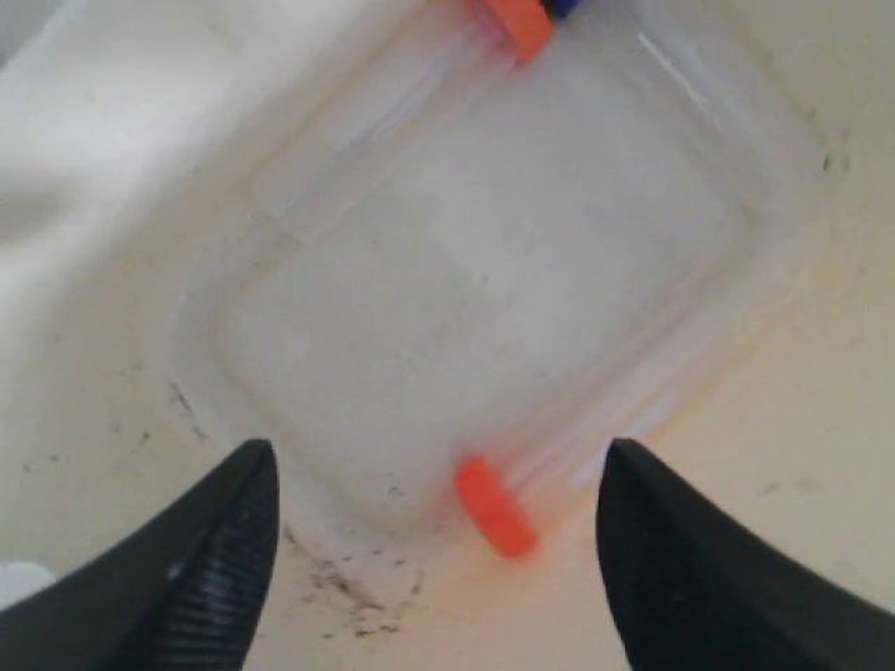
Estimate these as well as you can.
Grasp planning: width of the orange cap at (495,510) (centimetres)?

~1.7 cm

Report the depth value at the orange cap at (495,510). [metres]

~0.249 m

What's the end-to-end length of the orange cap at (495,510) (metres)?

~0.042 m

